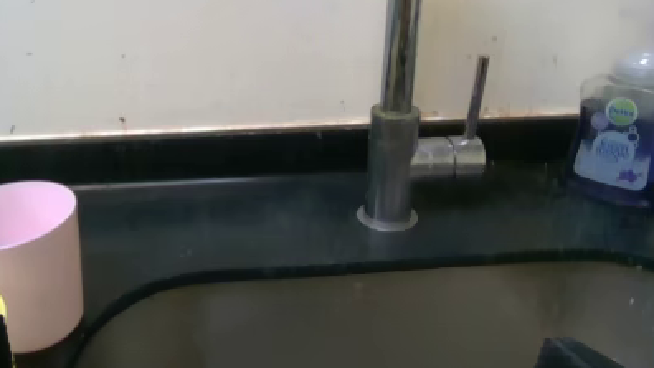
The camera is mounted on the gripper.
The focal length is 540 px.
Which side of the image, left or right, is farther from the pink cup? Right
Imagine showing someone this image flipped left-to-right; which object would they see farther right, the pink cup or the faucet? The pink cup
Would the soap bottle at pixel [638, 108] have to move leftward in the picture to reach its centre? Yes
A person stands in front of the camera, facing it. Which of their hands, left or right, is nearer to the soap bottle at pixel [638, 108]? Left
